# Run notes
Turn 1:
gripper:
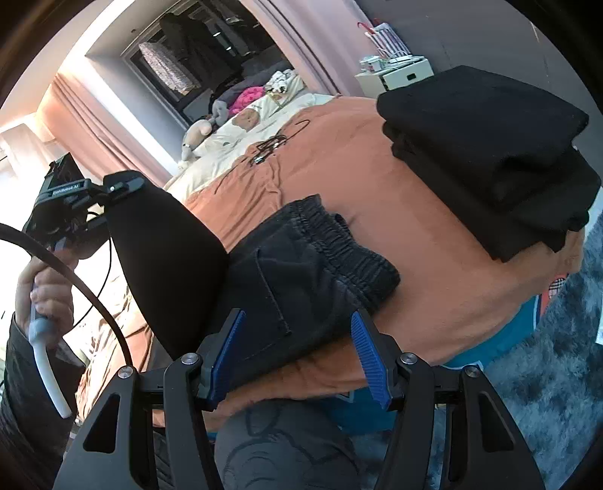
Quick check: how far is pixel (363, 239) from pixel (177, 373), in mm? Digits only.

257

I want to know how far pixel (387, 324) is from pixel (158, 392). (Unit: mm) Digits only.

192

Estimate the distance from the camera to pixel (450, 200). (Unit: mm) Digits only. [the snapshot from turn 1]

221

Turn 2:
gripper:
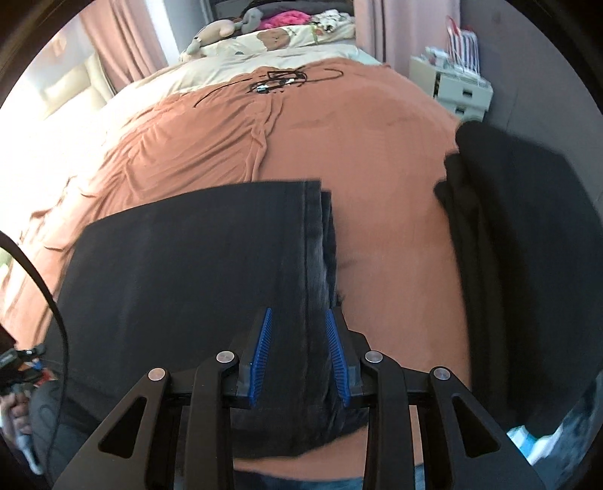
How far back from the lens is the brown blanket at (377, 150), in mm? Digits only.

357

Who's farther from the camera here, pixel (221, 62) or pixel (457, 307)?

pixel (221, 62)

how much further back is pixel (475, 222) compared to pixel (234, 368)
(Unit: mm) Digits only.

136

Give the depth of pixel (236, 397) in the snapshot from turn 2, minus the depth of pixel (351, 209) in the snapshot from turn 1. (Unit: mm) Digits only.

-269

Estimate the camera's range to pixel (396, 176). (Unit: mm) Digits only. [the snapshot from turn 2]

316

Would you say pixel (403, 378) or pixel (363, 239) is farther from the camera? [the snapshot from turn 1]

pixel (363, 239)

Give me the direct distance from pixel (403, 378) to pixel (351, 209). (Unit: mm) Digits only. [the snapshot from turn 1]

289

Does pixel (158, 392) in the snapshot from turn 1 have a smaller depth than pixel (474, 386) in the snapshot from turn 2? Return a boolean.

true

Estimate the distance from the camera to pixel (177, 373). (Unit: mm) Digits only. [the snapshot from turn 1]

67

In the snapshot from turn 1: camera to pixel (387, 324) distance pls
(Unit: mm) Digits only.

202

